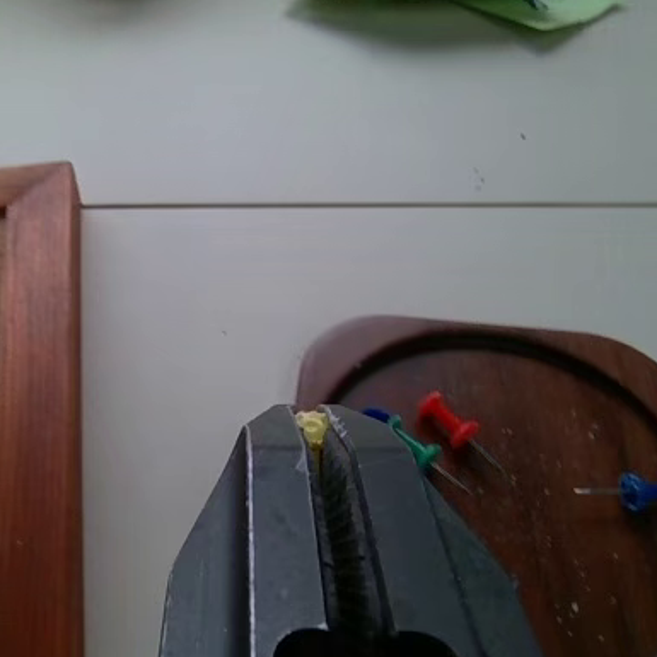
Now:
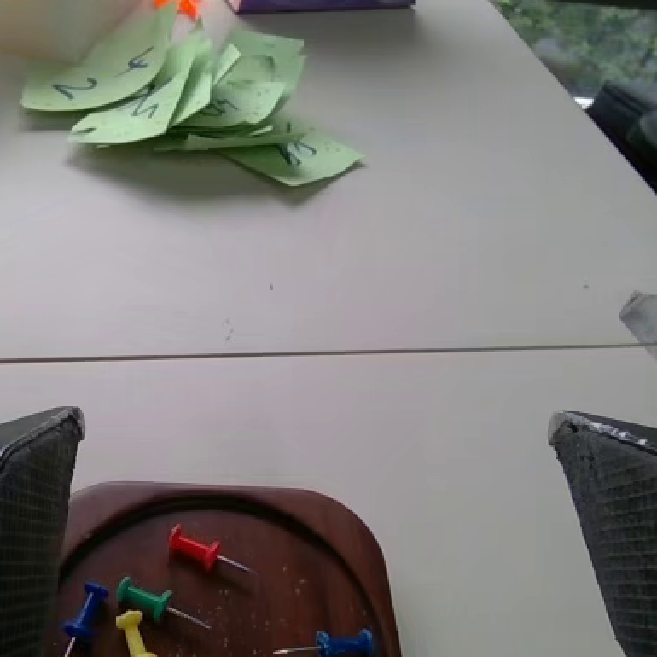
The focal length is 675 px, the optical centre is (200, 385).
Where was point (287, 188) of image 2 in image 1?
[535, 33]
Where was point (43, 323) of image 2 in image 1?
[281, 167]
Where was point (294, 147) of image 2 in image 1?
out of view
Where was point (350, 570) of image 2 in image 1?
[653, 418]
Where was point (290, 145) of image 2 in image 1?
out of view
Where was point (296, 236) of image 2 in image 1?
[547, 83]
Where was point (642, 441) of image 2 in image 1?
on the gripper
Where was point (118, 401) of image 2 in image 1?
[368, 244]
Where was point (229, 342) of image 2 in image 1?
[483, 188]
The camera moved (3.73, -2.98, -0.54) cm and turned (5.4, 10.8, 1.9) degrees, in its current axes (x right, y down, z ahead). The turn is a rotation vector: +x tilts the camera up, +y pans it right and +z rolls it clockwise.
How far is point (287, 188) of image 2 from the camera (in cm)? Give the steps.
Same point in image 1: (535, 33)
Lens distortion: small
With the camera's turn undone = (535, 33) rotated by (-5.4, -10.8, -1.9) degrees = (369, 123)
Disparity in x = 369 - 287 = 82 px
Pixels from centre = 369 - 200 = 169 px
Depth = (focal length × move right - pixels from centre × move ahead) / disparity = (675 × 3.73 - 169 × (-0.54)) / 82 = (2517.75 - (-91.26)) / 82 = 2609.01 / 82 = 31.8 cm
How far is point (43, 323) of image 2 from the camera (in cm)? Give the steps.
Same point in image 1: (281, 167)
Lens distortion: small
With the camera's turn undone = (281, 167) rotated by (-5.4, -10.8, -1.9) degrees = (147, 236)
Disparity in x = 147 - 43 = 104 px
Pixels from centre = 147 - 200 = -53 px
Depth = (focal length × move right - pixels from centre × move ahead) / disparity = (675 × 3.73 - (-53) × (-0.54)) / 104 = (2517.75 - 28.62) / 104 = 2489.13 / 104 = 23.9 cm
